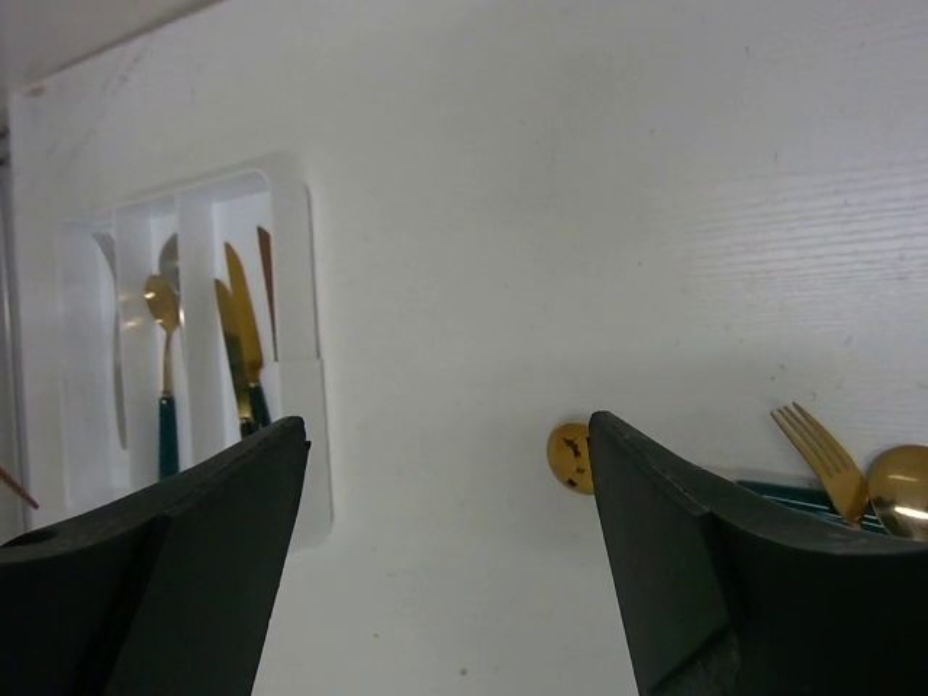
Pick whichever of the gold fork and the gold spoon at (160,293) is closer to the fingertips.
the gold fork
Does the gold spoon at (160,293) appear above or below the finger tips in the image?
above
